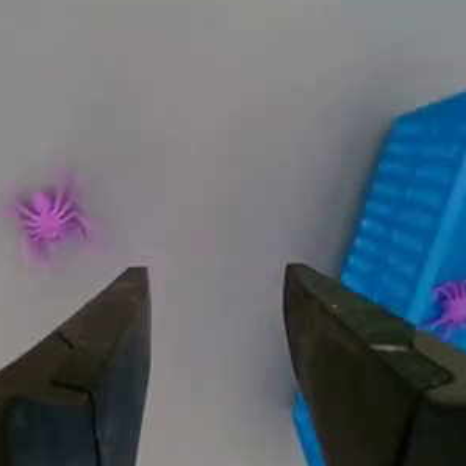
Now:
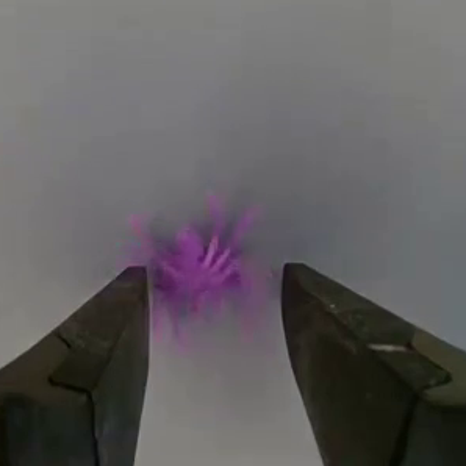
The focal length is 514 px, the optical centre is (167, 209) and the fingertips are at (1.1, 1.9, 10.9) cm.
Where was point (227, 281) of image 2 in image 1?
[66, 223]
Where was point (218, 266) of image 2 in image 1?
[60, 215]
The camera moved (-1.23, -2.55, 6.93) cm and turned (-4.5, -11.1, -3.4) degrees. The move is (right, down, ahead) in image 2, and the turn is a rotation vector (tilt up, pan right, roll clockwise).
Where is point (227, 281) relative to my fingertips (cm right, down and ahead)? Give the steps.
In image 1: (66, 223)
Lens distortion: small
Corrected for the turn = (66, 223) rotated by (4.5, 11.1, 3.4) degrees = (167, 180)
Parallax in y = 180 - 281 = -101 px
Pixels from centre = 180 - 209 = -29 px
Depth = (focal length · move down - pixels from centre · move ahead) / parallax = (514 · (-2.55) - (-29) · 6.93) / (-101) = (-1310.7 - (-200.97)) / (-101) = -1109.73 / (-101) = 11.0 cm
Right of the camera = (x - centre x) · depth / focal length = (227 - 167) · 11.0 / 514 = 1.3 cm
Down from the camera = (y - centre y) · depth / focal length = (281 - 209) · 11.0 / 514 = 1.5 cm
Offset = (right, down, depth) - fingertips = (1.3, 1.5, 11.0) - (1.1, 1.9, 10.9) = (0.2, -0.4, 0.1) cm
Would closing now pinch that exact spot? yes
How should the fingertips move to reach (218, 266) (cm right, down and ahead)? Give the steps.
In image 1: (60, 215)
Lens distortion: small
Corrected for the turn = (60, 215) rotated by (4.5, 11.1, 3.4) degrees = (162, 171)
Parallax in y = 171 - 266 = -95 px
Pixels from centre = 171 - 209 = -38 px
Depth = (focal length · move down - pixels from centre · move ahead) / parallax = (514 · (-2.55) - (-38) · 6.93) / (-95) = (-1310.7 - (-263.34)) / (-95) = -1047.36 / (-95) = 11.0 cm
Right of the camera = (x - centre x) · depth / focal length = (218 - 167) · 11.0 / 514 = 1.1 cm
Down from the camera = (y - centre y) · depth / focal length = (266 - 209) · 11.0 / 514 = 1.2 cm
Offset = (right, down, depth) - fingertips = (1.1, 1.2, 11.0) - (1.1, 1.9, 10.9) = (0.0, -0.7, 0.1) cm
Would closing now pinch that exact spot? yes
